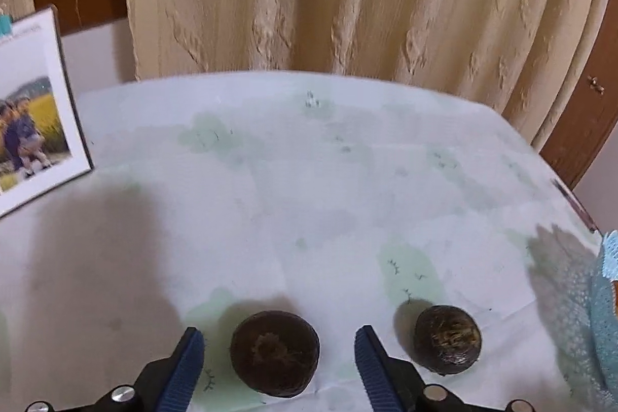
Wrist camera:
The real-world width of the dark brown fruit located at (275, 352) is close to 41mm.
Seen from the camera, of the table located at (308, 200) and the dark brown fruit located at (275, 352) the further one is the table.
